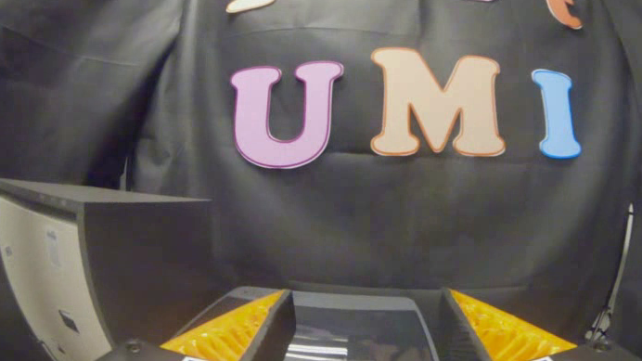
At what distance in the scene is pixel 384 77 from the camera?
642mm

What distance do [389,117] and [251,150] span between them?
1.132 feet

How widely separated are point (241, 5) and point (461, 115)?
2.459ft

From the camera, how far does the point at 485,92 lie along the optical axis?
61.7cm

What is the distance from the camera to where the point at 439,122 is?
0.630 m

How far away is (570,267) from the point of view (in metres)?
0.579

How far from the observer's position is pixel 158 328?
343 millimetres

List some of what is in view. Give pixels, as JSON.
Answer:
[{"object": "pale cabinet", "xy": [45, 276]}]

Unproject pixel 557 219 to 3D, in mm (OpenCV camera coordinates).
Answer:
(585, 118, 591)

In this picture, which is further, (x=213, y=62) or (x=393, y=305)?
(x=213, y=62)

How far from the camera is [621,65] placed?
0.580 metres

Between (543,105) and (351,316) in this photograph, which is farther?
(543,105)

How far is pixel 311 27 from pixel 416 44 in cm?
27.9

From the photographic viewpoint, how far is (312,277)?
70.6 centimetres

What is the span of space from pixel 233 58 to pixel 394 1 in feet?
1.569

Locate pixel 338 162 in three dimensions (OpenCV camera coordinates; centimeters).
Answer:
(3.8, -4.6, 68.9)

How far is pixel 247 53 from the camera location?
0.752m

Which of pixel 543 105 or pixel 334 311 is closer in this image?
pixel 334 311
